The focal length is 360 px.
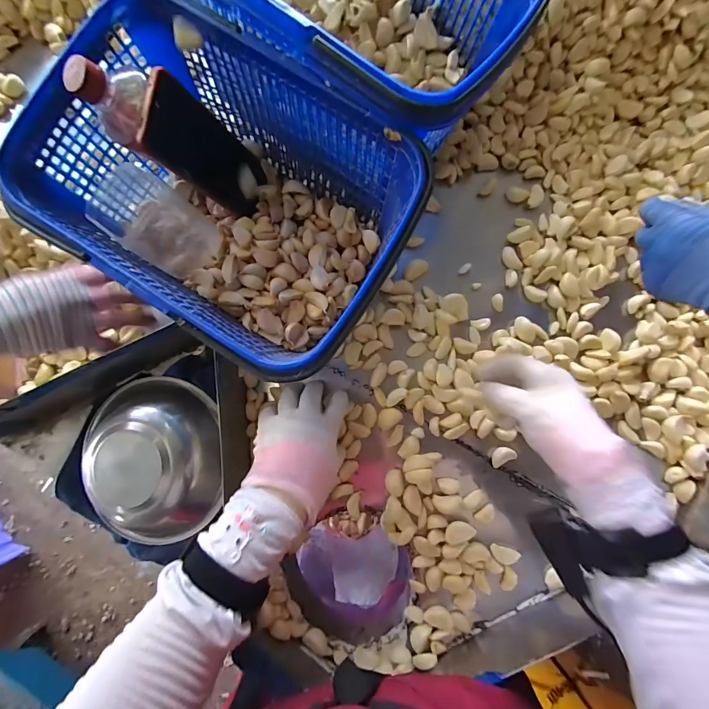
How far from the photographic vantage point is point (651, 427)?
0.446 metres

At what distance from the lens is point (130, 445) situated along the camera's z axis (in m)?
0.400

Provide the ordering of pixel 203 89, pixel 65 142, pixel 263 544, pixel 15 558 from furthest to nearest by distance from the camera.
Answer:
pixel 15 558, pixel 203 89, pixel 65 142, pixel 263 544

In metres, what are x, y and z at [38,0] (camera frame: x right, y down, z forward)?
(-0.449, -0.502, 0.508)

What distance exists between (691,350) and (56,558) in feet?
5.283

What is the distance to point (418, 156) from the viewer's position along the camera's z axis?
299 mm

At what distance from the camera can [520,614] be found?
0.421 m

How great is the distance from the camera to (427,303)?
0.461 metres

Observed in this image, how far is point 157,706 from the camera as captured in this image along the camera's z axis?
0.241m

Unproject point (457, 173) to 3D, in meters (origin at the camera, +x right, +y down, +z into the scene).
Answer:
(0.141, -0.249, 0.500)

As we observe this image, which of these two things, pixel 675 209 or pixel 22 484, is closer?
pixel 675 209

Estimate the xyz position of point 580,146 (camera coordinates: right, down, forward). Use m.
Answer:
(0.311, -0.285, 0.504)

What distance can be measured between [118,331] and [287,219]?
264 mm

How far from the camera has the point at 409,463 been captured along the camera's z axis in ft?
1.431

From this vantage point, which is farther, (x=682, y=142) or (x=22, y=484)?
(x=22, y=484)

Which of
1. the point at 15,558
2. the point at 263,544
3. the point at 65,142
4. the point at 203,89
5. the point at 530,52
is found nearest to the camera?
the point at 263,544

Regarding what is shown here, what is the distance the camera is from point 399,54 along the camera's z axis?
1.379ft

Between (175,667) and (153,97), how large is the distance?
1.463 ft

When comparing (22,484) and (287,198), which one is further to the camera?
(22,484)

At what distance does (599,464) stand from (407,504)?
21.4 cm

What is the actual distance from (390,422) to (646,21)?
0.621 meters

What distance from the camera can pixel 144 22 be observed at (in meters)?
0.330

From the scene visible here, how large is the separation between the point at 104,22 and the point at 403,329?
41.2 cm
